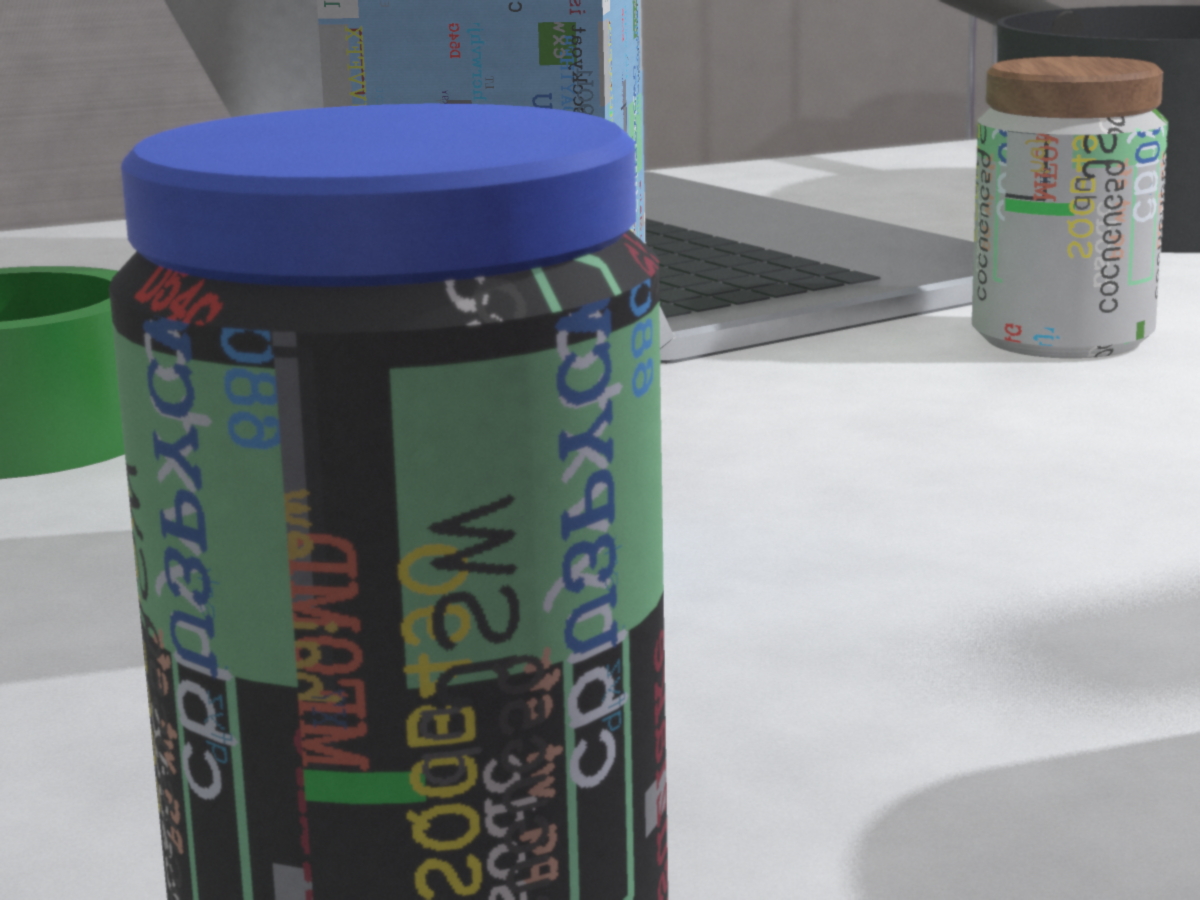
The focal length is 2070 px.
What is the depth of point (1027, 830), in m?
0.41
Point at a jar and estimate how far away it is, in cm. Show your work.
Location: (1069, 206)
Edge pixels: (1065, 357), (1074, 57)
Span in pixels = √((1074 - 1065)² + (357 - 57)²) = 300 px
Real span ≈ 11.1 cm
Distance = focal length · real span / span in pixels = 2070 · 11.1 / 300 = 76.6 cm
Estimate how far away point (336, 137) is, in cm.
31.1
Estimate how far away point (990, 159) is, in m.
0.76
